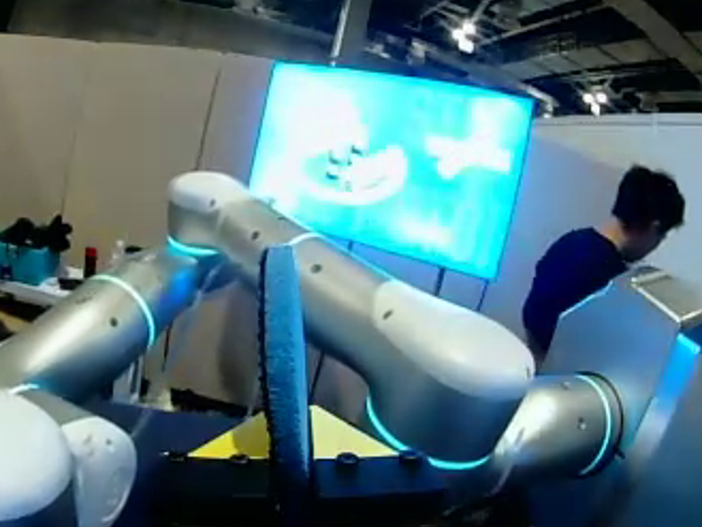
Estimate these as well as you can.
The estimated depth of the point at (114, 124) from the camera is 78.5 inches.
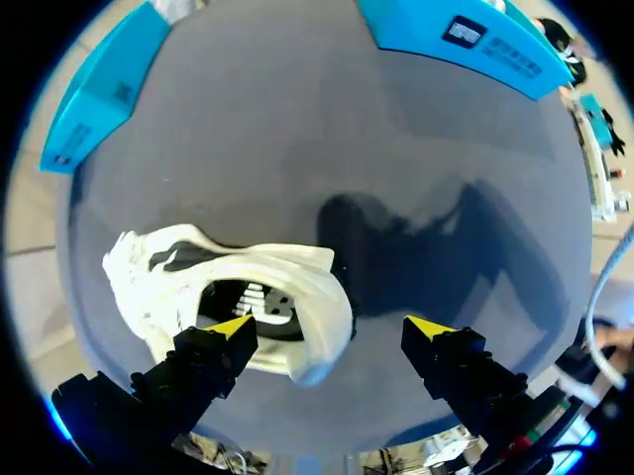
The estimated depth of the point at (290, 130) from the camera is 7.4 inches.
